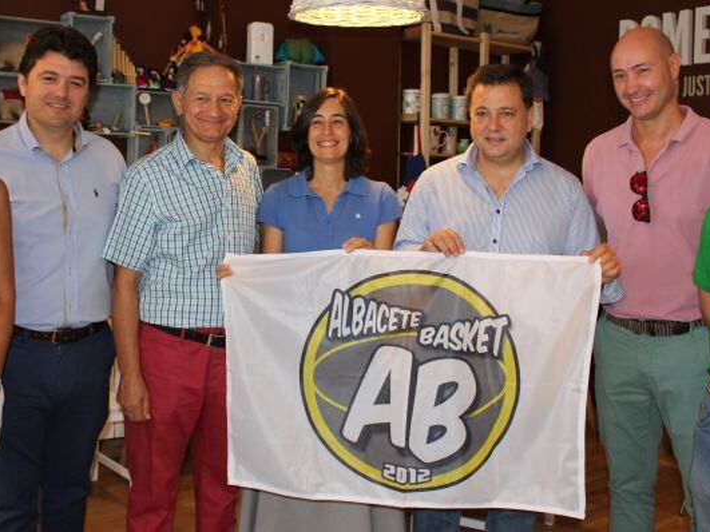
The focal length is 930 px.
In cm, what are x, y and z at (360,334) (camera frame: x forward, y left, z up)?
(277, -2, -21)

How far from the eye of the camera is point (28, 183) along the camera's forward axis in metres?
2.68

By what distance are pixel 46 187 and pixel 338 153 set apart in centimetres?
89

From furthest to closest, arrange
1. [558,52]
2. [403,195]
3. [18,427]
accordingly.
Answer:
[558,52] → [403,195] → [18,427]

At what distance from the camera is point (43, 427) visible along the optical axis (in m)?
2.73

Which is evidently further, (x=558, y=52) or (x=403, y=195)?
(x=558, y=52)

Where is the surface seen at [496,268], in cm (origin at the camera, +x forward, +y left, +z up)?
(274, -41, -1)

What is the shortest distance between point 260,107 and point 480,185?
3.68m

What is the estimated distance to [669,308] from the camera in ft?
9.46

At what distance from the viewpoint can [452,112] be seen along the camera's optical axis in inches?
280

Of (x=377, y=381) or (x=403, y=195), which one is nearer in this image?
(x=377, y=381)

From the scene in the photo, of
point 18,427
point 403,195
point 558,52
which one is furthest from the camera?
point 558,52

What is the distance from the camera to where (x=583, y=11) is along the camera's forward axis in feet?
24.1

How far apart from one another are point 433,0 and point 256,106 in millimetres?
1621

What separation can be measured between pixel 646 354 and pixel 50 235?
6.03 feet

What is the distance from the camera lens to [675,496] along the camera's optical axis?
4.76 meters

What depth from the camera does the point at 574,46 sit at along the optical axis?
7.44m

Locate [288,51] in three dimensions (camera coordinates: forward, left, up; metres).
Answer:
(6.39, 0.46, 1.48)

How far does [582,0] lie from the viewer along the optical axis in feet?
24.1

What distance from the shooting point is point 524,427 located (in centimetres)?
276

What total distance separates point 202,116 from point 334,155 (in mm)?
421

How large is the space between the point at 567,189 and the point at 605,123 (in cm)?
457

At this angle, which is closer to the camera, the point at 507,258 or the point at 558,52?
the point at 507,258
